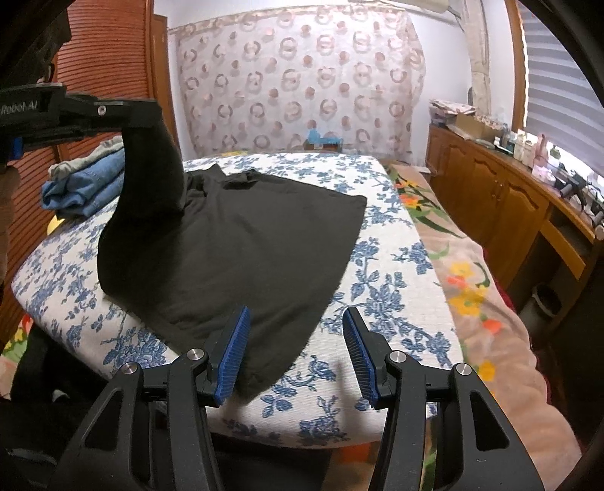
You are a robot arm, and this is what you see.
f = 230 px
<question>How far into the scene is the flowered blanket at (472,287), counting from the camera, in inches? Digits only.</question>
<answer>18.5</answer>
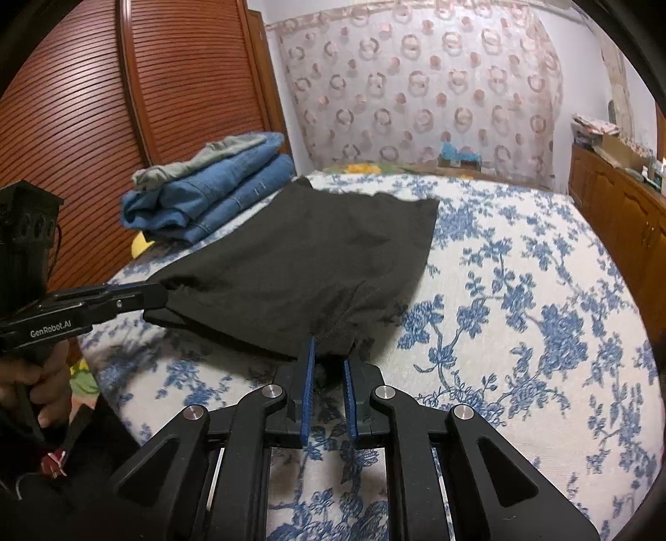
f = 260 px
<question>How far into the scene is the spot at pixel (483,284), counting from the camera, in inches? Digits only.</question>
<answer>7.0</answer>
